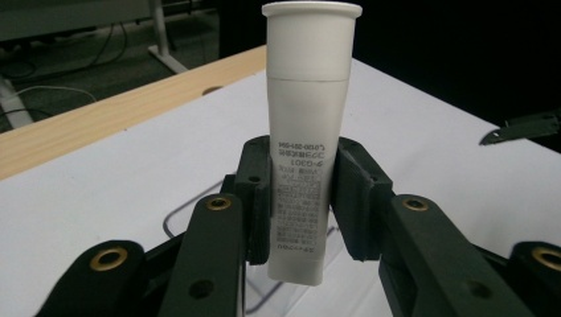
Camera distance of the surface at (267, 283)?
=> Close to 22.1 centimeters.
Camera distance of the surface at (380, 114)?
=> Close to 41.2 centimeters.
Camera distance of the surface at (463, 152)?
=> Close to 37.4 centimeters.
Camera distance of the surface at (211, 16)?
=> Close to 216.4 centimeters.
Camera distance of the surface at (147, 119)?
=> Close to 36.5 centimeters.
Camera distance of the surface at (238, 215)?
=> Close to 6.9 centimeters.
